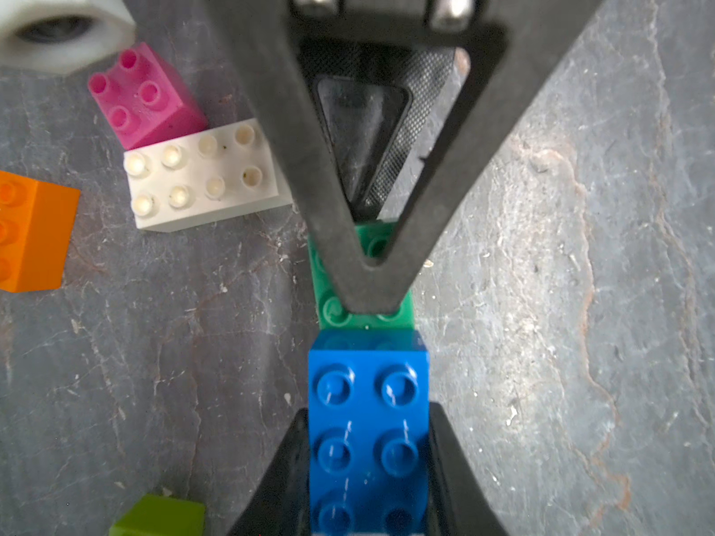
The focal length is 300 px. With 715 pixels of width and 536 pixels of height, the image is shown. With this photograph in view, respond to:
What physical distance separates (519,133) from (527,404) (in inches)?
4.49

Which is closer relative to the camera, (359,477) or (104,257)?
(359,477)

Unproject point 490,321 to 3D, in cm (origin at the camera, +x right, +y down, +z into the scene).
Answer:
(6.1, 2.2, 13.5)

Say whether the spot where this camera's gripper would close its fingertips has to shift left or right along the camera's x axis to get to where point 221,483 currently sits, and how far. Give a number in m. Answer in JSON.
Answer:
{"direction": "left", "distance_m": 0.068}

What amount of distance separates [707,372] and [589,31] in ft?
0.49

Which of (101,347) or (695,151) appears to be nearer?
(695,151)

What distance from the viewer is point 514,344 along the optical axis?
13.4cm

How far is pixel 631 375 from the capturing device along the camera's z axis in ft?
0.43

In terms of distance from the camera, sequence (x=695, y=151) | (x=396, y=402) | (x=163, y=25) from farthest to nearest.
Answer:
(x=163, y=25)
(x=695, y=151)
(x=396, y=402)

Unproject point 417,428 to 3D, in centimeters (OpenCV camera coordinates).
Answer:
(1.5, 3.7, 7.6)

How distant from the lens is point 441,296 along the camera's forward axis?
0.447 feet

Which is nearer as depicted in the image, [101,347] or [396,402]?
[396,402]

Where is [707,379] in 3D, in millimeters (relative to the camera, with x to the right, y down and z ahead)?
(153, 45, 127)

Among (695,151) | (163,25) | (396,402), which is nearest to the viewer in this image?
(396,402)

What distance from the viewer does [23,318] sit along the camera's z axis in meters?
0.16

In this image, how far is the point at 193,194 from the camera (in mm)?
128

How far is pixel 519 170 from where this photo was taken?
0.433 feet

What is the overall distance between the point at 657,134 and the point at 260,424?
0.22 metres

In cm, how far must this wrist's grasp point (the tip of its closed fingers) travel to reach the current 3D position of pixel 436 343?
5.5

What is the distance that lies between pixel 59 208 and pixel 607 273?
0.25m

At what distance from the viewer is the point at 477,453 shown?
137 millimetres

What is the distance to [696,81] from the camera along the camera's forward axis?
0.12 m

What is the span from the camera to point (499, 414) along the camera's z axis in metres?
0.14

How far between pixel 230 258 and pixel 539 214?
144 mm

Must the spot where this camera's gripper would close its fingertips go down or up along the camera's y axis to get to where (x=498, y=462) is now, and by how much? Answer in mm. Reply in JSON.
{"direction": "down", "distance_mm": 34}

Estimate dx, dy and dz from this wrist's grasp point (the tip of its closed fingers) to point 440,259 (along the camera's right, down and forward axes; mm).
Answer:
(35, -52, 40)

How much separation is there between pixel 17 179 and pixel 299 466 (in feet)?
0.56
